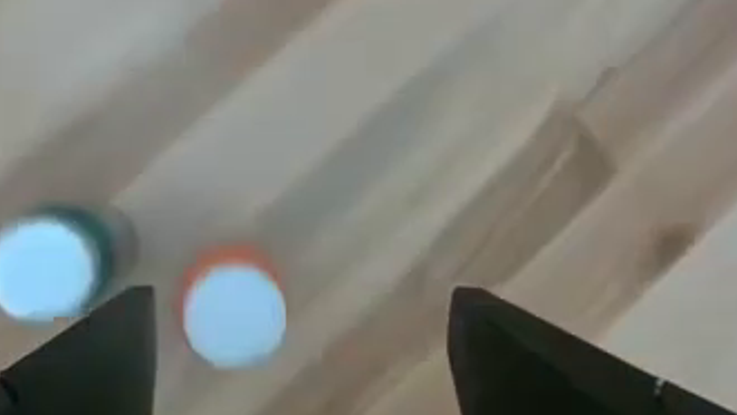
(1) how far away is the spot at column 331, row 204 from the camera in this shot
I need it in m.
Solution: The depth is 0.288 m.
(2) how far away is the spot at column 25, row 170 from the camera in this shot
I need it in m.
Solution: The depth is 0.258 m.
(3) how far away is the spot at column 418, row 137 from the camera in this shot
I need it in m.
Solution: The depth is 0.297 m.
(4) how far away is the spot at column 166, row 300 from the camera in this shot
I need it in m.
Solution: The depth is 0.272 m.
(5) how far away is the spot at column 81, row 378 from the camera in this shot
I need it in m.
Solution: The depth is 0.069 m.
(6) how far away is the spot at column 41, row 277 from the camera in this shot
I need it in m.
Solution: The depth is 0.172 m.
